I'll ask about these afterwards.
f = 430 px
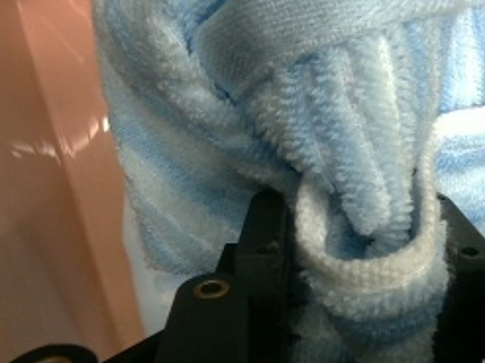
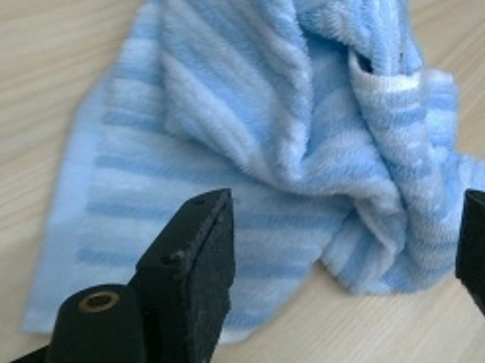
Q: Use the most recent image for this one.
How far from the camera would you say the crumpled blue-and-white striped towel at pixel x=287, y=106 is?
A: 6.1 inches.
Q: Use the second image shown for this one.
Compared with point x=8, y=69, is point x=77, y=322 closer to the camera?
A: Yes.
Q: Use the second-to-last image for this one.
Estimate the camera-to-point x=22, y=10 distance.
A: 8.1 inches.
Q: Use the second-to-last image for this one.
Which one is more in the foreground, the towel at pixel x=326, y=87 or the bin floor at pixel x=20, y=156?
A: The towel.
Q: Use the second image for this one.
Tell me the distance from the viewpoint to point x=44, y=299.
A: 6.2 inches.
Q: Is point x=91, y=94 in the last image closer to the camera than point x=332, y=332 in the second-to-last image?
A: No.
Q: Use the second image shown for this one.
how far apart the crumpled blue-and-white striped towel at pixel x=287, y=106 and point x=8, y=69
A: 4.5 inches.
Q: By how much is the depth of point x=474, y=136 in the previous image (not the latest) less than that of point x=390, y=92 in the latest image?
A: 1.8 inches.
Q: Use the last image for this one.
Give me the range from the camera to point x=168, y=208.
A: 7.0 inches.
